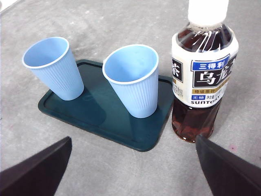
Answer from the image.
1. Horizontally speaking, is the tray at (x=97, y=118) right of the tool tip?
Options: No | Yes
No
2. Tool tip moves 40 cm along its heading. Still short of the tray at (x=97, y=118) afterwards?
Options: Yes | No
No
